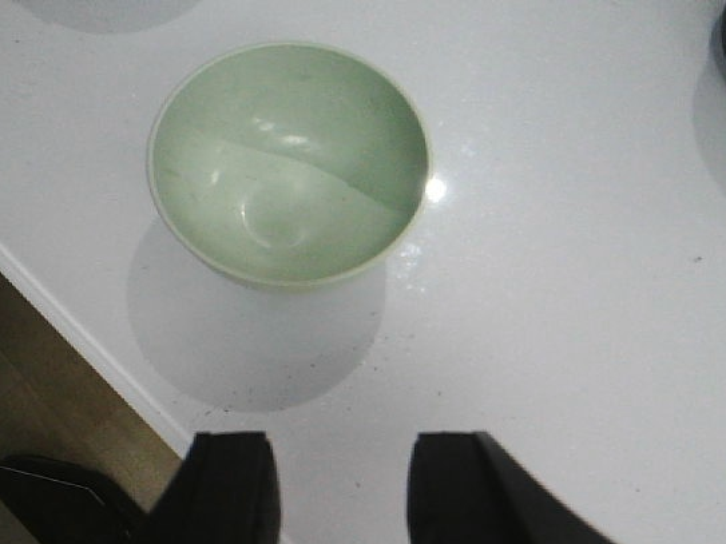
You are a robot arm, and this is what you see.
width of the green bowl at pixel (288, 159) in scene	13 centimeters
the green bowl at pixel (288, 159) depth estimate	36 centimeters
